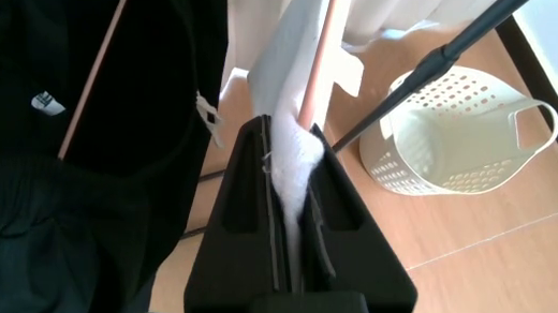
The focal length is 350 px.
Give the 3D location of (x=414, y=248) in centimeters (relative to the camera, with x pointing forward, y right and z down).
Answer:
(119.1, 44.6, 30.3)

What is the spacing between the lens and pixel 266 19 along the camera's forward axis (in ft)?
3.045

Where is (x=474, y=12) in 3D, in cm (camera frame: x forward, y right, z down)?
(126.4, 69.6, -51.6)

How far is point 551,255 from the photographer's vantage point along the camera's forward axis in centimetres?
122.5

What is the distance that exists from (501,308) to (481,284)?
0.087m

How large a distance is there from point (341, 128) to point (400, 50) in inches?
15.19

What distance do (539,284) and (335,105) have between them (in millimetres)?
880

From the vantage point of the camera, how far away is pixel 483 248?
1213 millimetres

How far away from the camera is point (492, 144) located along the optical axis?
1.150 meters

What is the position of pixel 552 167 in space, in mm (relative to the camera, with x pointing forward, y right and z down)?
(1316, 979, 39)

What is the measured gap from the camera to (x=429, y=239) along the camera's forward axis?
120.4 cm

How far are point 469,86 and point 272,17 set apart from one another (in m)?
0.624

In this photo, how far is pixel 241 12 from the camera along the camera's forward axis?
0.865 m

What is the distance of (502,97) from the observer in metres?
1.043

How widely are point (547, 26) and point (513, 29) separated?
0.109m

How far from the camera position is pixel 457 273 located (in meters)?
1.183

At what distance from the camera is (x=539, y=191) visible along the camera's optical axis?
4.218 feet

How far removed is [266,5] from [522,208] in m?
1.109
